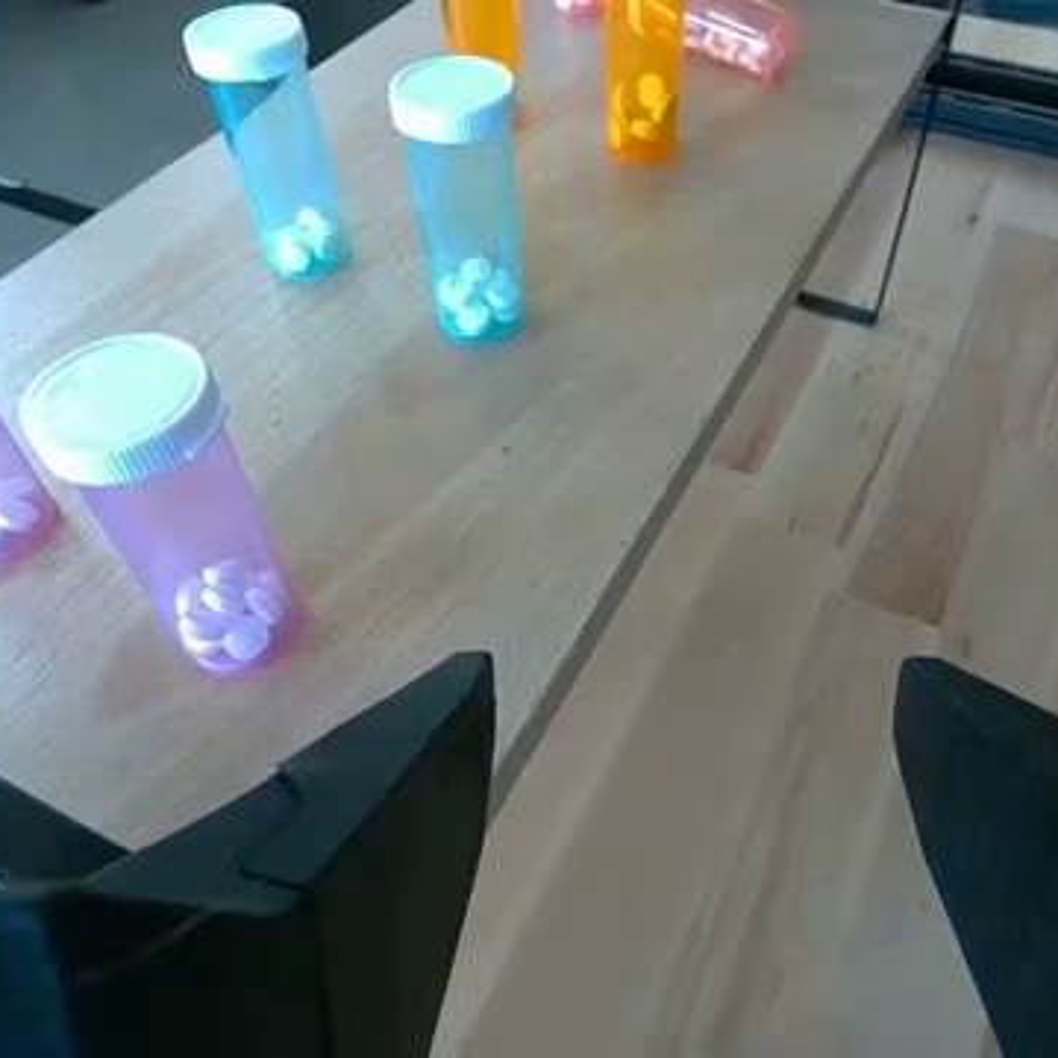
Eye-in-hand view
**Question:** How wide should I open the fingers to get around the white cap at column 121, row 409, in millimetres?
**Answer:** approximately 25 mm

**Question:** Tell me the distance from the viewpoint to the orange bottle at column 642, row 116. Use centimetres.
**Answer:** approximately 28.8 cm

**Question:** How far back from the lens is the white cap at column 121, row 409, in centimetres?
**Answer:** approximately 13.6 cm

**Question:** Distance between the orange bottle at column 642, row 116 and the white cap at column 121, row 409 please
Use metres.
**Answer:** approximately 0.203 m

